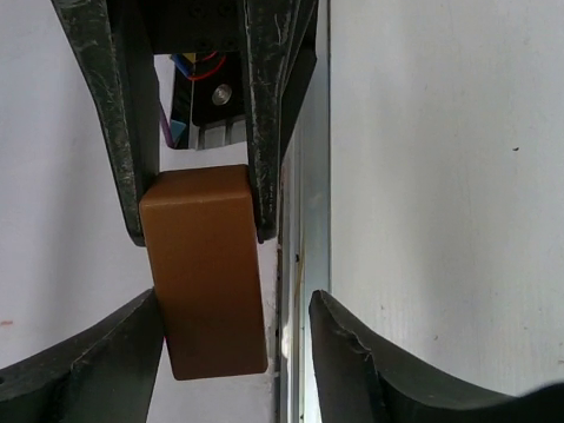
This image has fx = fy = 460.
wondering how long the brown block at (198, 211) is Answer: 6.0 cm
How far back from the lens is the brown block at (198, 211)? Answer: 12.0 cm
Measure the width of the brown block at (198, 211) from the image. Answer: 2.9 cm
